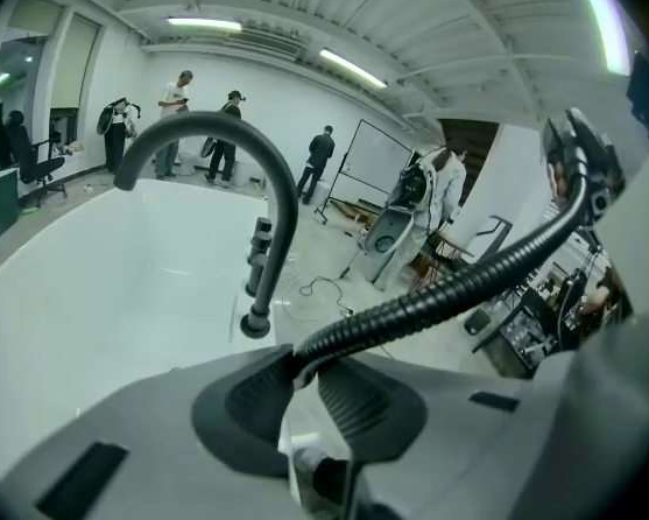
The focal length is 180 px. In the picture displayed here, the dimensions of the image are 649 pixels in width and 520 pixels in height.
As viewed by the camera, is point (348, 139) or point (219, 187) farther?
point (348, 139)

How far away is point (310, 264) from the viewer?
1.599 m

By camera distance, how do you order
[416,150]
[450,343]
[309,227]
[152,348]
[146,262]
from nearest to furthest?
[152,348] → [146,262] → [450,343] → [309,227] → [416,150]

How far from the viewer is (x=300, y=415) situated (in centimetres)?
63.9

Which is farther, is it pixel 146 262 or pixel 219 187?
pixel 219 187

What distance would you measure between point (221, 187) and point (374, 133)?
8.343ft

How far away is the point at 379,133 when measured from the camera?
2326mm

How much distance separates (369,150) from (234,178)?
7.578 feet

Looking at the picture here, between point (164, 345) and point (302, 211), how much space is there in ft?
8.627

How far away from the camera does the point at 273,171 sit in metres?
0.146

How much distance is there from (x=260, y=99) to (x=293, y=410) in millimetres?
4331

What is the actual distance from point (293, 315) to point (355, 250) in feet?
4.870

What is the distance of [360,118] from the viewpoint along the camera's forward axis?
3208 mm

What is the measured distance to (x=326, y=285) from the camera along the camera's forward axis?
4.681 ft

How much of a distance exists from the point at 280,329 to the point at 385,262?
45.31 inches

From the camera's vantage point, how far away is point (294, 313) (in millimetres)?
1047

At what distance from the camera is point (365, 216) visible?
369.3 centimetres

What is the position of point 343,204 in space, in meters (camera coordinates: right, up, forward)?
(0.446, 1.292, 4.006)

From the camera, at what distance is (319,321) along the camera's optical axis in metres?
1.077

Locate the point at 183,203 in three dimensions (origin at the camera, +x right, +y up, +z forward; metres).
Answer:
(-0.685, 0.282, 0.682)

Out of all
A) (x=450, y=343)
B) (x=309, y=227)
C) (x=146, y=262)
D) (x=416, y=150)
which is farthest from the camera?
(x=416, y=150)

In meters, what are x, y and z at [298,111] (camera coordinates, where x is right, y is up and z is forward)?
(-0.443, 2.964, 2.849)

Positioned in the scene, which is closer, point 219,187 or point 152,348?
point 152,348
